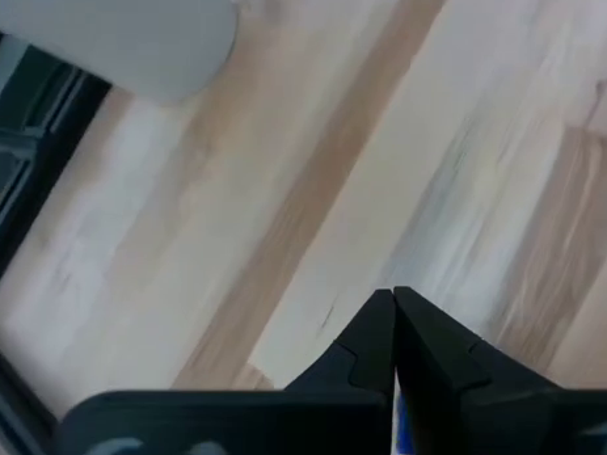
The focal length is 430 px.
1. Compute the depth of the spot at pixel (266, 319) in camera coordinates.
Maybe 24.0 cm.
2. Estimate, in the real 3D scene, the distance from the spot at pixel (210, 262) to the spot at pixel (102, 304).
I'd say 8.9 cm.
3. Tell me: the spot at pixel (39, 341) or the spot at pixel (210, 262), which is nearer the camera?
That's the spot at pixel (210, 262).
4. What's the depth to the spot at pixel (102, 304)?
Around 30.0 cm.
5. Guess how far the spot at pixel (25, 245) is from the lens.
That's 35.3 cm.
